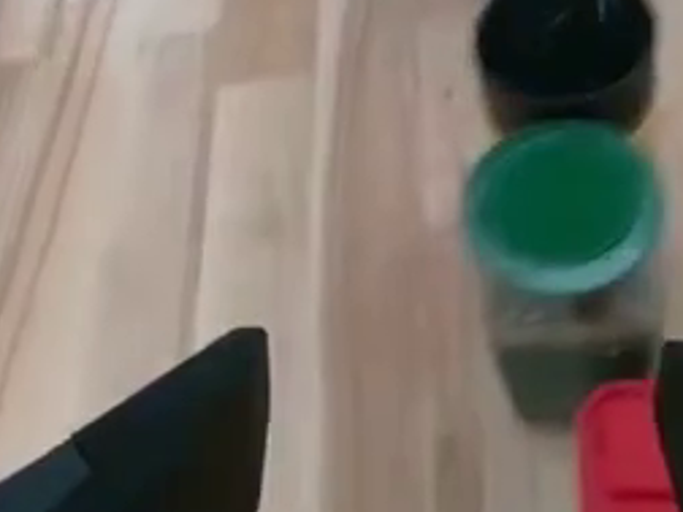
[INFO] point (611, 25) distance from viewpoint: 20.4 cm
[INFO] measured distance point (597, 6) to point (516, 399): 11.0 cm
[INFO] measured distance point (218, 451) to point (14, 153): 34.7 cm
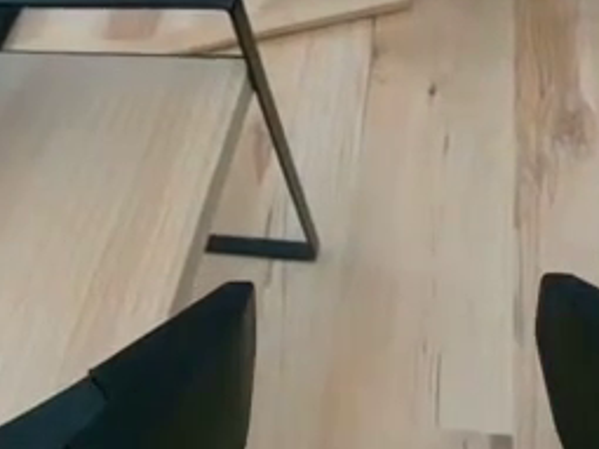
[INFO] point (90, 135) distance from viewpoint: 28.2 cm
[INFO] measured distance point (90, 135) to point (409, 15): 28.3 cm
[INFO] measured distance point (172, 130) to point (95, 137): 2.9 cm
